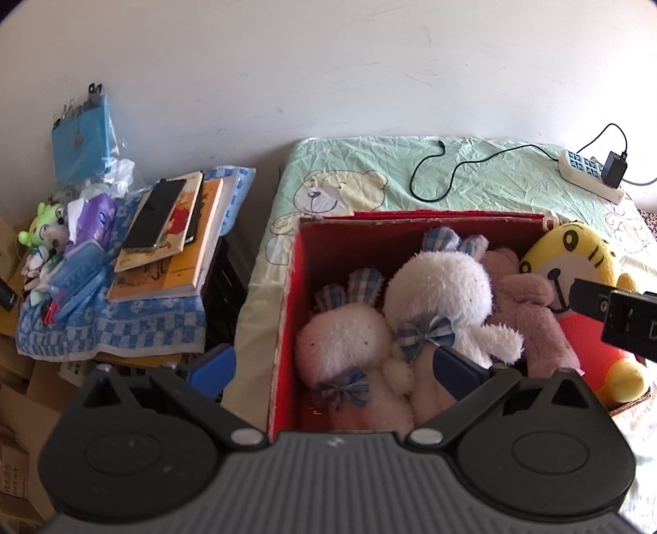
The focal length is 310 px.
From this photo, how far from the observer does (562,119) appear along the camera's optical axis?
50.0 centimetres

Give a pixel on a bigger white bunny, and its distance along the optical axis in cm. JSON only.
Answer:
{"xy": [444, 288], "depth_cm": 18.2}

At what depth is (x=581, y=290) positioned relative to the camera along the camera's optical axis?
0.121m

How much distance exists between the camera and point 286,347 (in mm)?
200

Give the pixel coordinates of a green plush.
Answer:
(45, 230)

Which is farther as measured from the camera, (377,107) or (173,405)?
(377,107)

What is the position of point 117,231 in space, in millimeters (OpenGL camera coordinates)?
(-470, 89, -520)

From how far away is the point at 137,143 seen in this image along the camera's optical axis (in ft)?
1.896

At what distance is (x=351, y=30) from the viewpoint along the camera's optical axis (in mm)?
420

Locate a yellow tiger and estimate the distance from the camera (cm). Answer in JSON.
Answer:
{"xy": [575, 255], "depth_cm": 19.7}

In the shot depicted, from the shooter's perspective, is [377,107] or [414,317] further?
[377,107]

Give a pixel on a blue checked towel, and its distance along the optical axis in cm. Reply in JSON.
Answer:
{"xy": [123, 329], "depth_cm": 37.1}

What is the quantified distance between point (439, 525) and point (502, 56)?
2.222ft

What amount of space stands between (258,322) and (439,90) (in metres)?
0.537

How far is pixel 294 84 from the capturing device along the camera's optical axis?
20.07 inches

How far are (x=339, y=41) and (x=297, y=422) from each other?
583 millimetres

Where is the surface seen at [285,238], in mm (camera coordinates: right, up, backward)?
(-77, 49, -430)

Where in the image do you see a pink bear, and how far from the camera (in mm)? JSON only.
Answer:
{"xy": [530, 312], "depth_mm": 191}

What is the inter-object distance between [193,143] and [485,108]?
650 mm

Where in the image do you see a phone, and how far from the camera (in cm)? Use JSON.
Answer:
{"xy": [154, 214], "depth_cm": 45.2}

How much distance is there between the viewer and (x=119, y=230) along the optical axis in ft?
1.705

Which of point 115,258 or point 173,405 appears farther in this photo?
point 115,258

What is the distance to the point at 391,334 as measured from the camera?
20.9 centimetres
